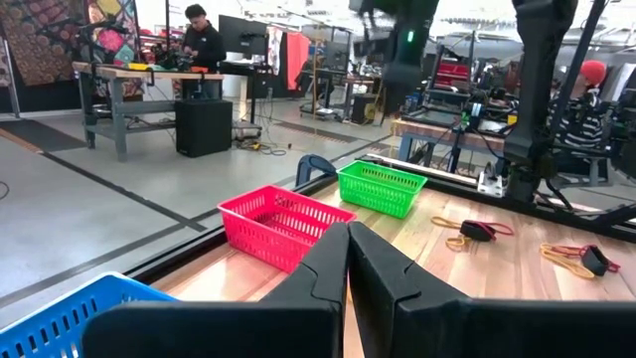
Q1. how much to nudge the hand left or right for the blue basket at column 60, row 318
A) left by 20.0 centimeters
B) right by 20.0 centimeters
A1. A

Q2. find the forward offset of the blue basket at column 60, row 318 from the fingertips along the gripper's pointing direction
A) 8.7 centimeters
B) 18.4 centimeters
A2. A

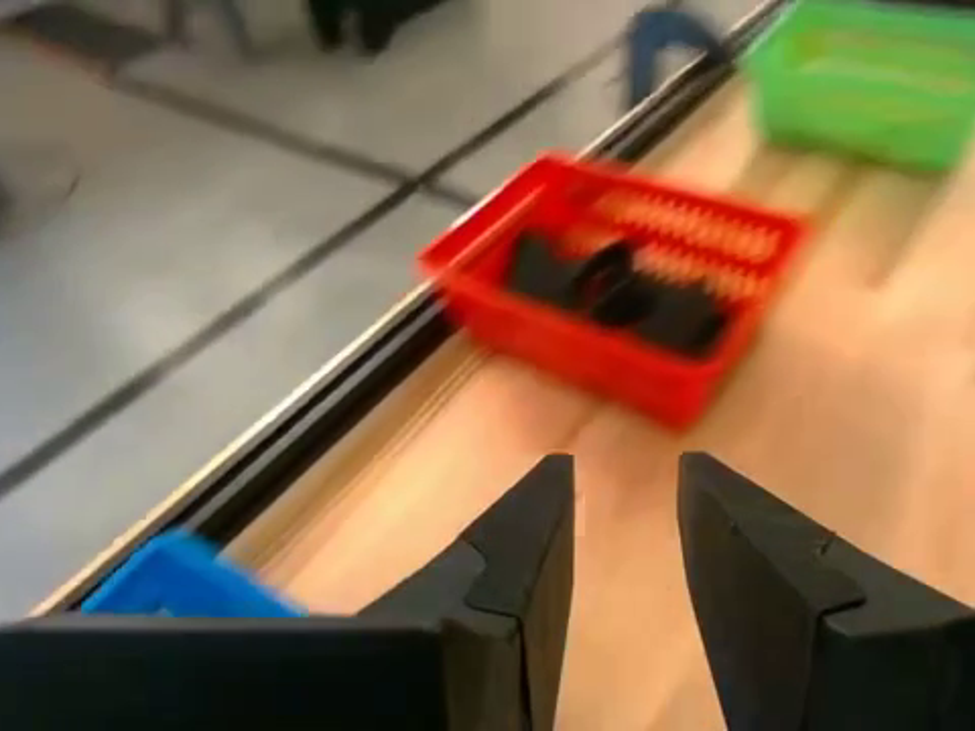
Q3. how much to nudge the hand left or right for the blue basket at column 175, row 579
A) right by 14.1 centimeters
B) left by 14.1 centimeters
A3. B

Q4. find the forward offset of the blue basket at column 175, row 579 from the fingertips along the gripper's pointing direction
A) 8.2 centimeters
B) 5.7 centimeters
C) 4.0 centimeters
A4. A

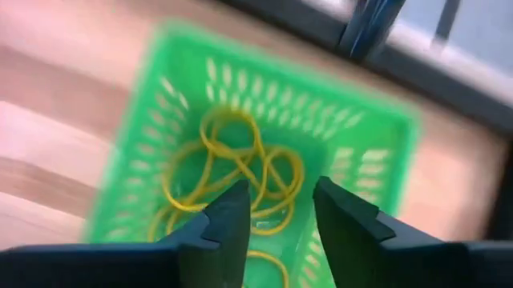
Q5. how much to nudge the hand left or right for the green basket at column 144, row 167
A) right by 6.1 centimeters
B) left by 6.1 centimeters
A5. B

Q6. find the forward offset of the green basket at column 144, row 167 from the fingertips along the gripper's pointing direction
(in centimetres)
A6. 0.5 centimeters

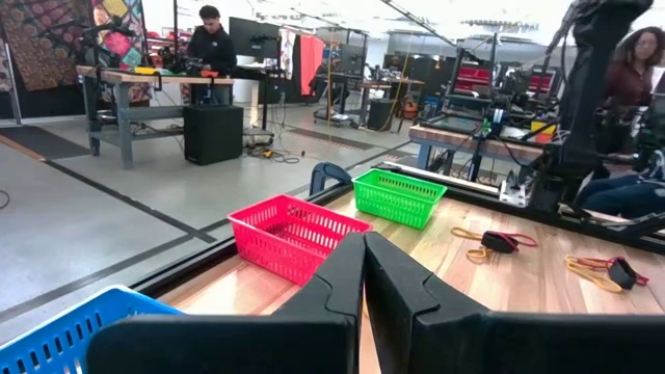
Q7. how much to nudge the hand left or right for the blue basket at column 62, row 332
A) right by 20.0 centimeters
B) left by 20.0 centimeters
A7. B

Q8. find the forward offset of the blue basket at column 62, row 332 from the fingertips along the gripper's pointing direction
A) 5.6 centimeters
B) 3.5 centimeters
C) 8.7 centimeters
A8. C

